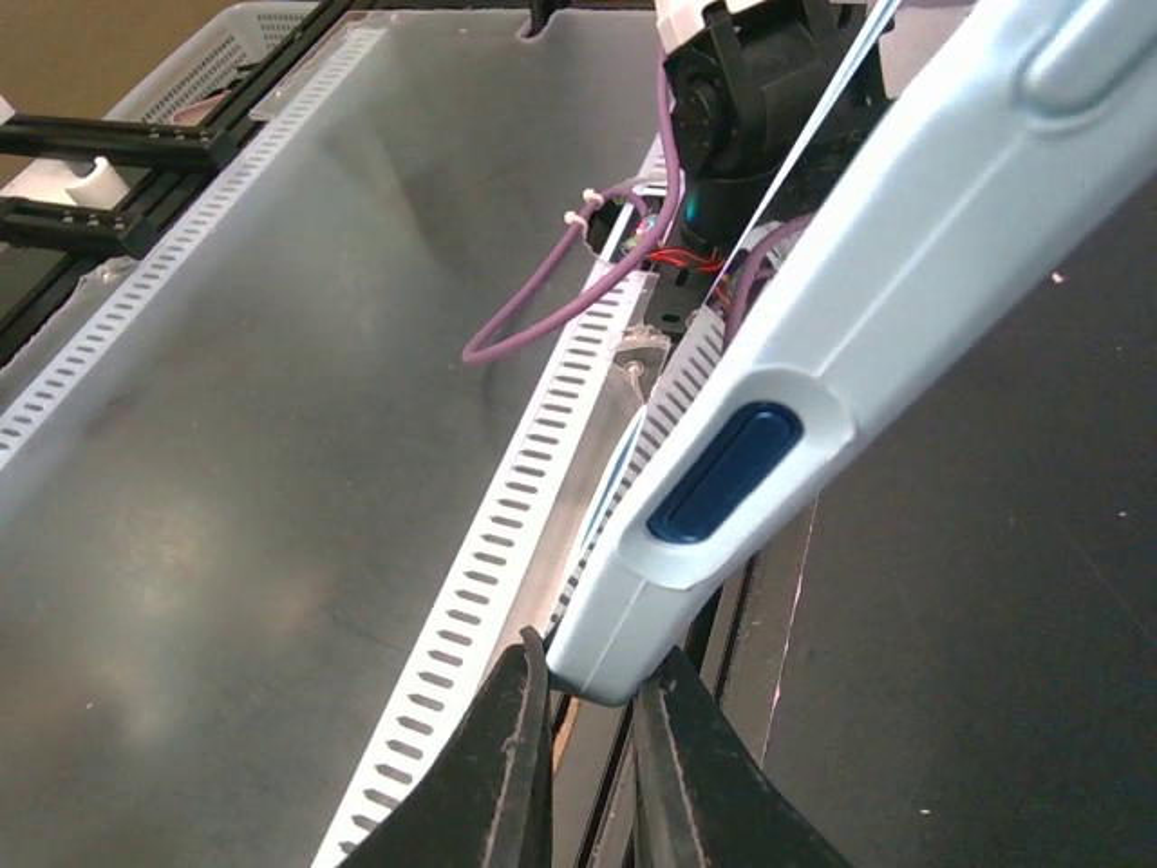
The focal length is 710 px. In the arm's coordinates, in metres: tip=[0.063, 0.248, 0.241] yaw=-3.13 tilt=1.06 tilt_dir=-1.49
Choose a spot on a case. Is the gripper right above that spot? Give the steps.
Case: pixel (848, 342)
Spot straight below the gripper: (591, 682)
Error right in the image ≈ 0.026 m
Error up in the image ≈ 0.011 m
Image right, in the arm's axes = (cos(yaw), sin(yaw)) = (cos(-3.13), sin(-3.13)) = (-1.000, -0.012)
Image up, in the arm's axes = (-sin(yaw), cos(yaw)) = (0.012, -1.000)
Move = error right * image right + error up * image up = 0.026 * (-1.000, -0.012) + 0.011 * (0.012, -1.000) = (-0.026, -0.011) m
Target = tip + move = (0.063, 0.248) + (-0.026, -0.011) = (0.037, 0.237) m
Distance to move = sqrt((-0.026)^2 + (-0.011)^2) = 0.028 m
Lined up (within 0.02 m)? 0.028 >= 0.02, so no
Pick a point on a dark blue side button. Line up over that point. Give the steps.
Dark blue side button: pixel (724, 474)
Spot straight below the gripper: (591, 682)
Error right in the image ≈ 0.016 m
Error up in the image ≈ 0.008 m
Image right, in the arm's axes = (cos(yaw), sin(yaw)) = (cos(-3.13), sin(-3.13)) = (-1.000, -0.012)
Image up, in the arm's axes = (-sin(yaw), cos(yaw)) = (0.012, -1.000)
Move = error right * image right + error up * image up = 0.016 * (-1.000, -0.012) + 0.008 * (0.012, -1.000) = (-0.016, -0.008) m
Target = tip + move = (0.063, 0.248) + (-0.016, -0.008) = (0.047, 0.240) m
Distance to move = sqrt((-0.016)^2 + (-0.008)^2) = 0.018 m
Lined up before the move (within 0.02 m)? 0.018 < 0.02, so yes
